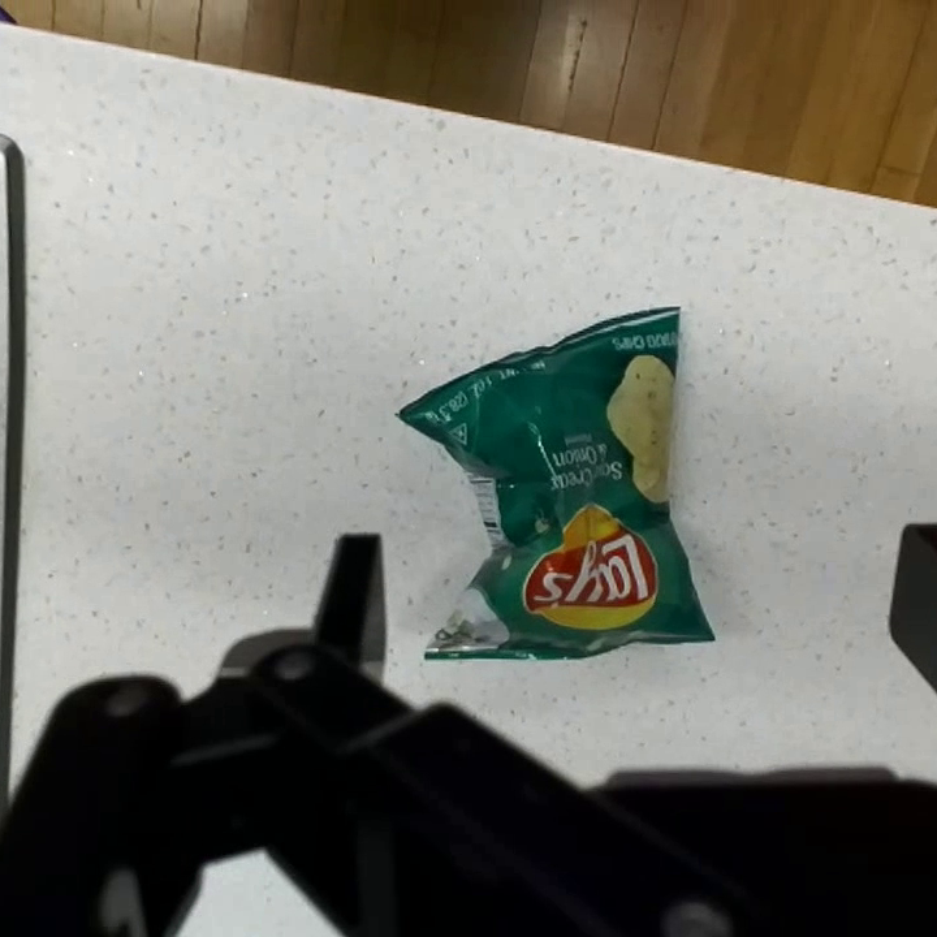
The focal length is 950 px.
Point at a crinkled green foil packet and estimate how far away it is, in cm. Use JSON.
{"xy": [577, 488], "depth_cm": 37.6}
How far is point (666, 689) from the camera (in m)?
0.47
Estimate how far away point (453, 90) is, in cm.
117.8
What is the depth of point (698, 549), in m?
0.45
